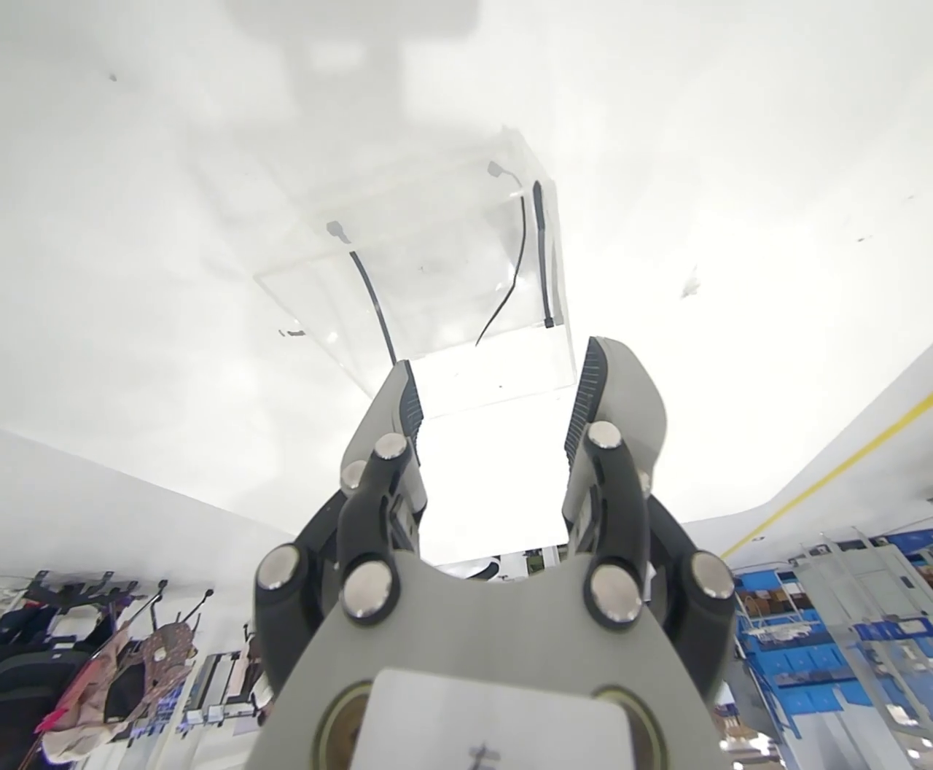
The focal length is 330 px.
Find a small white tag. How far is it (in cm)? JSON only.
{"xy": [423, 720], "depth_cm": 4.4}
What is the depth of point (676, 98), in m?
0.11
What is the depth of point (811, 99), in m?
0.11
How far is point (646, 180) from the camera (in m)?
0.13
